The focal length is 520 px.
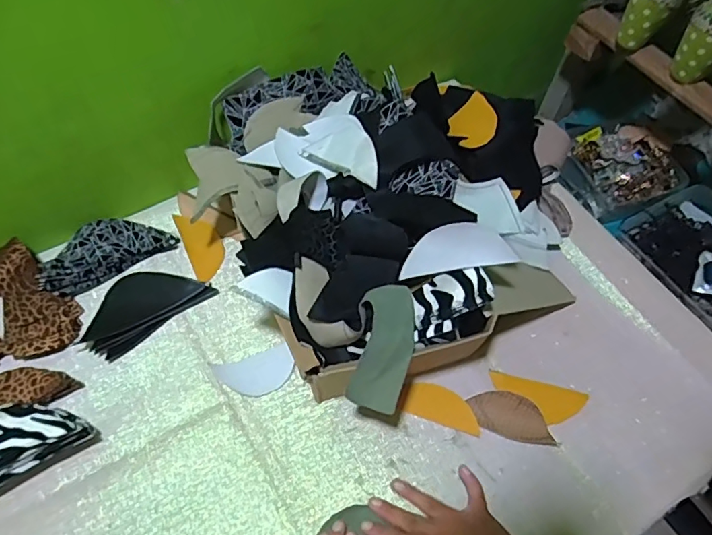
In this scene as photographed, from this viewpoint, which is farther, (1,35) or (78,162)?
(78,162)

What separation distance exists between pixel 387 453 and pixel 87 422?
30.7 cm

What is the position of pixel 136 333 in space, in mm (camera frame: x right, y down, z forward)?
(-244, 73, 578)

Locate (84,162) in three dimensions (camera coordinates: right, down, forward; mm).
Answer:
(-298, -115, 571)

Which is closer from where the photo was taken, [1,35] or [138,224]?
[1,35]

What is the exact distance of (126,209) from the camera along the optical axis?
0.64 meters

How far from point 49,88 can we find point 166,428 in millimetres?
350

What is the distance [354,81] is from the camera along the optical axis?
642 millimetres

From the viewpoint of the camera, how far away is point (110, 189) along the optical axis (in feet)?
2.00

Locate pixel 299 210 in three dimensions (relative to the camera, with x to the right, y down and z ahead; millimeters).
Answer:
(-56, -56, 513)

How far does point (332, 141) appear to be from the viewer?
1.815 ft

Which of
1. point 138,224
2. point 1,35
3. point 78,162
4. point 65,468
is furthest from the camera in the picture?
point 138,224

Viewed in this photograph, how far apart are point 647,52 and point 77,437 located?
2.656 feet

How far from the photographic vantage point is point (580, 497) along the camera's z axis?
51.8 cm

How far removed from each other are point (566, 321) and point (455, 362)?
0.15 meters

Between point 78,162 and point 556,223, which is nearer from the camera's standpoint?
point 78,162

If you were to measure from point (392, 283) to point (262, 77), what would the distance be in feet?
0.96

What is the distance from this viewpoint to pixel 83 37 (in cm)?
47.2

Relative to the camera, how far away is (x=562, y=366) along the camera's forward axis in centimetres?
59.8

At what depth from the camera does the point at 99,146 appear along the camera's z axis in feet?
1.86

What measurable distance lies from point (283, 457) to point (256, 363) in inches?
4.08

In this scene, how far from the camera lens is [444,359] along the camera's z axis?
1.891ft

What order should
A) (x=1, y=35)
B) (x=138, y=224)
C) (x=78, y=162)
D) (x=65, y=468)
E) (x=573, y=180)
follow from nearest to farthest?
(x=1, y=35) → (x=65, y=468) → (x=78, y=162) → (x=138, y=224) → (x=573, y=180)
